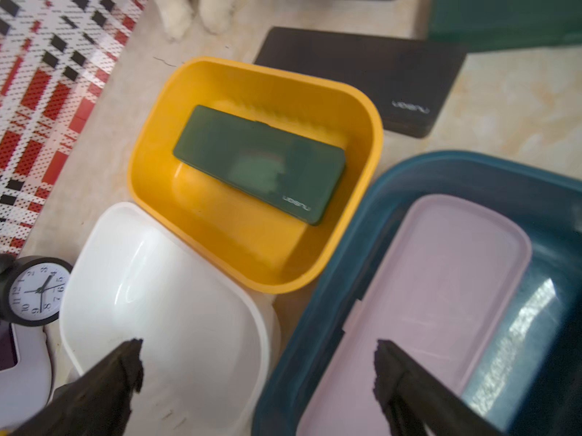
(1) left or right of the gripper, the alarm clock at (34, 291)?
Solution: Left
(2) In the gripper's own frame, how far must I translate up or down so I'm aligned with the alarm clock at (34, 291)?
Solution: Down: 14.7 cm
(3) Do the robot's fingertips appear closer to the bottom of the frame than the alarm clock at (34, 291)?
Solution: Yes
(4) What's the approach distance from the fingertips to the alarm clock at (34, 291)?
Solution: 18.9 cm
